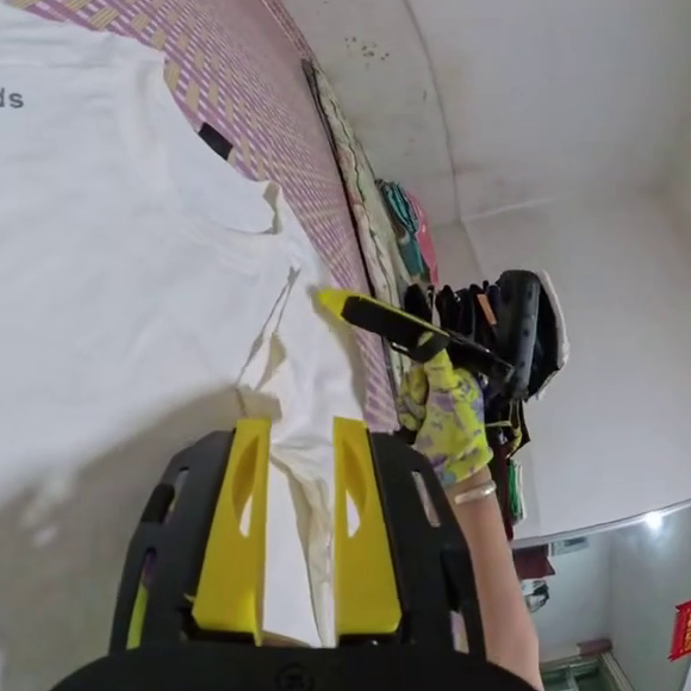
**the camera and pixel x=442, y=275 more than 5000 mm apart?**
No.

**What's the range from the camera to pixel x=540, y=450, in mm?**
1964 mm.

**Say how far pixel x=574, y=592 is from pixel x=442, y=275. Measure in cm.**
501.2 cm.

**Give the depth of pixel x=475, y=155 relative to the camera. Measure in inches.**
79.2 in.

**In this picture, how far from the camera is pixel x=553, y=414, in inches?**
78.8 in.

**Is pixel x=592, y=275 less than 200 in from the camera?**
Yes.

